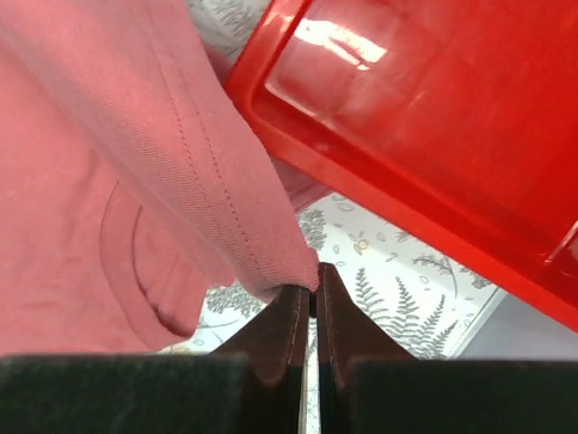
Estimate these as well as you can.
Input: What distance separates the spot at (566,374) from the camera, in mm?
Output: Approx. 32 millimeters
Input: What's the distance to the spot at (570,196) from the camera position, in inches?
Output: Approx. 13 inches
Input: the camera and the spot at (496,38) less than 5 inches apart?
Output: No
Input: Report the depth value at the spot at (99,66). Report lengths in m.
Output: Approx. 0.15 meters
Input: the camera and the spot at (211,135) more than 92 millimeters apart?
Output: Yes
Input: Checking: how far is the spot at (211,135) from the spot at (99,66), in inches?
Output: Approx. 2 inches
